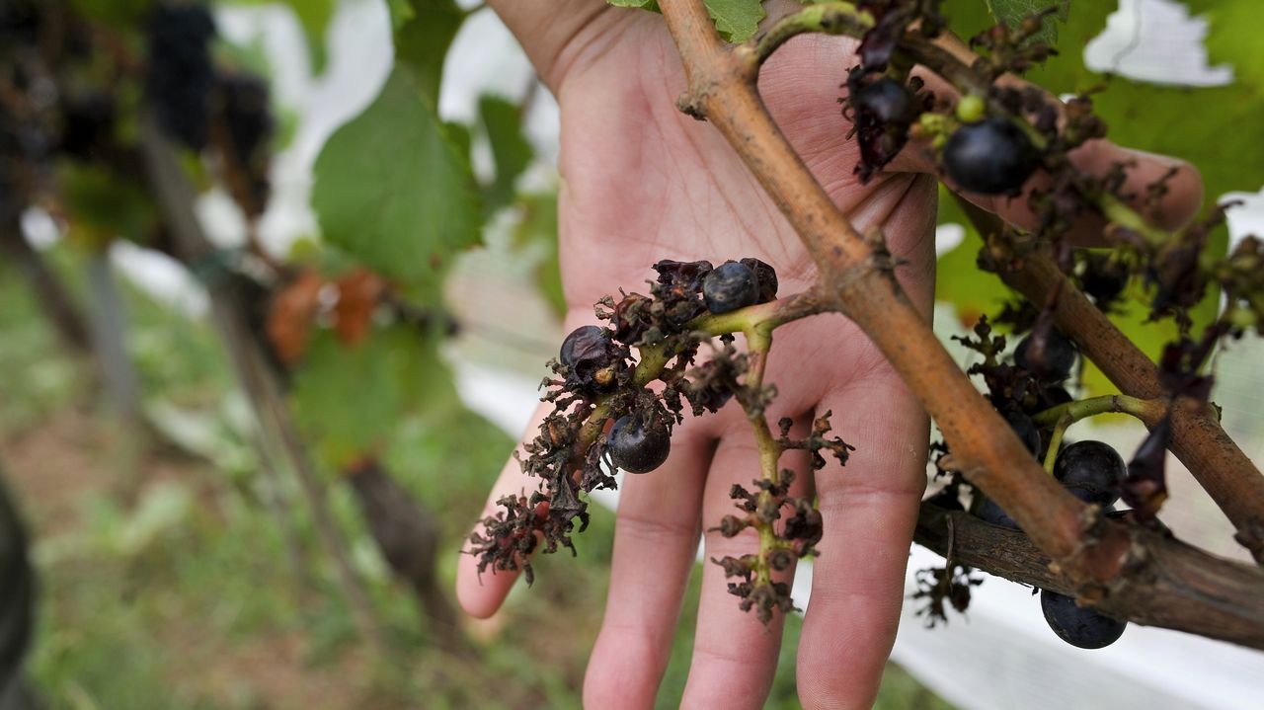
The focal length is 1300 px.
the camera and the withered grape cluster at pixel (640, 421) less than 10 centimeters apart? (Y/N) N
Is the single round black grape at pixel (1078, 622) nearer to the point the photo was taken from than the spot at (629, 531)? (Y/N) Y
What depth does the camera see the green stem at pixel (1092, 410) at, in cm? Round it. The depth is 25 centimeters.
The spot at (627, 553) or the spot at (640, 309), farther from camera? The spot at (627, 553) is more distant.
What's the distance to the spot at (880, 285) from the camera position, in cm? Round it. Maybe 22 centimeters.
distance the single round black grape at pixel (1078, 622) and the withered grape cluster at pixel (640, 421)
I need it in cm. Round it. Somewhere around 9 centimeters.
